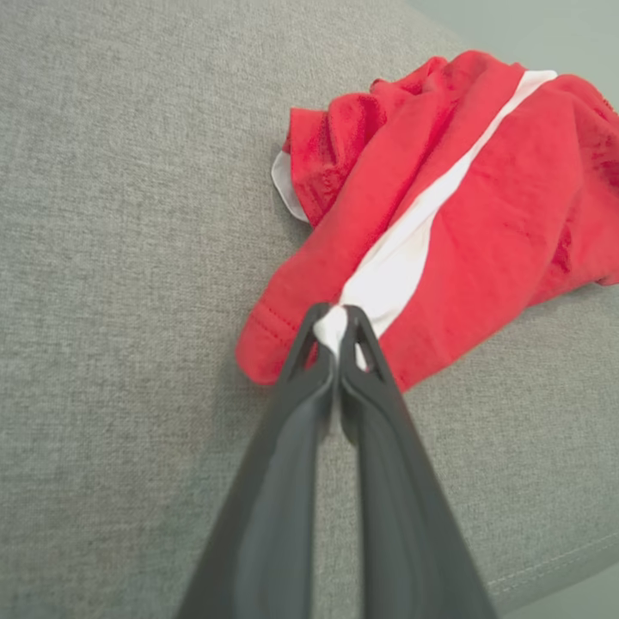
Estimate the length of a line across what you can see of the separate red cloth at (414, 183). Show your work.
Physical size ≈ 10.2 cm
Edges: (369, 90), (489, 335)
Size in the image = √((489 − 369)² + (335 − 90)²) = 273 px
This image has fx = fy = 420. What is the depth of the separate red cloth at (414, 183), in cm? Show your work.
Depth = focal length × physical size ÷ size in the image = 420 × 10.2 ÷ 273 = 15.7 cm
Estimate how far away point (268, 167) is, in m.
0.171
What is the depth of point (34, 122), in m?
0.130
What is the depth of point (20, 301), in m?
0.110
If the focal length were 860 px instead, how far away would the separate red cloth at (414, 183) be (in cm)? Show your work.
Depth = focal length × physical size ÷ size in the image = 860 × 10.2 ÷ 273 = 32.1 cm
